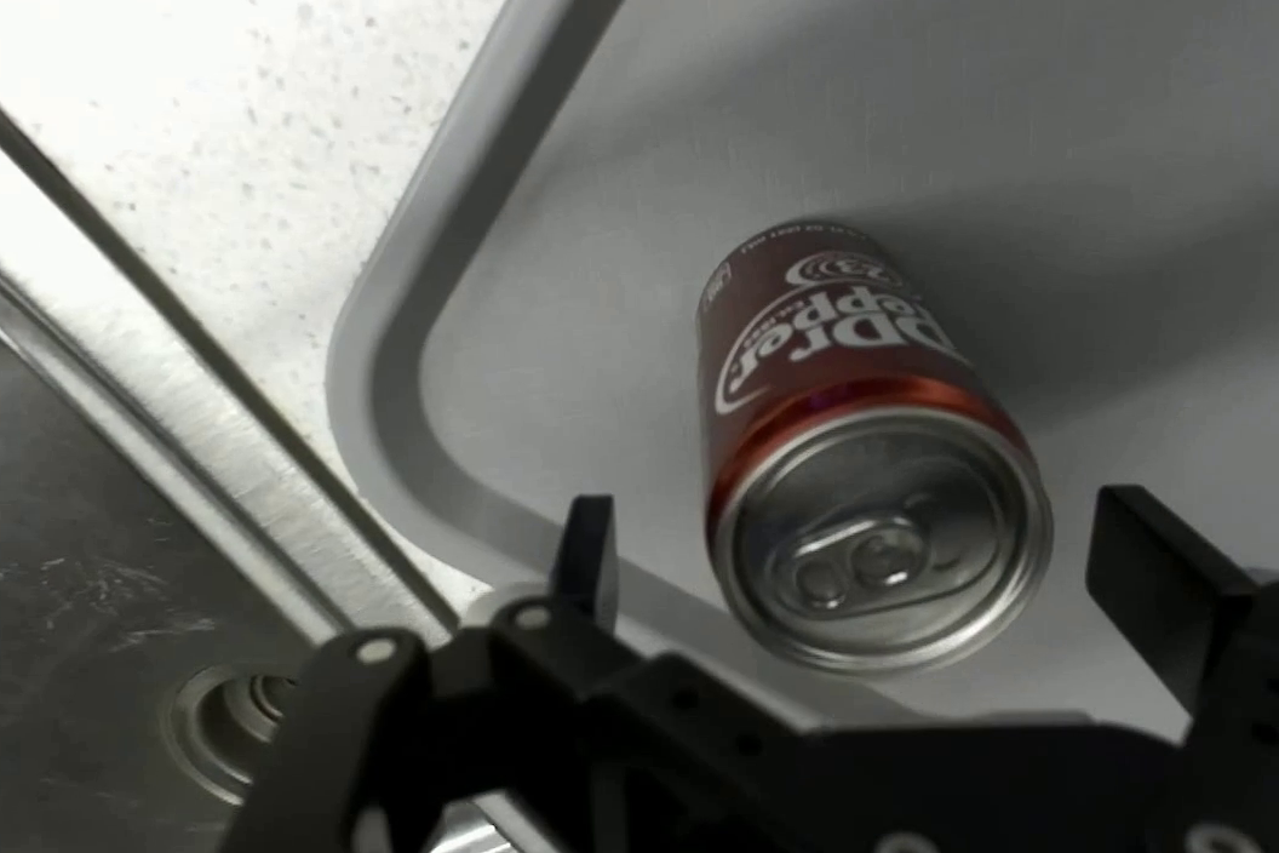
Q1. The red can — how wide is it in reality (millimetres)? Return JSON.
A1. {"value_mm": 51}

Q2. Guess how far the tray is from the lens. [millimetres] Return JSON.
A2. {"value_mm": 219}

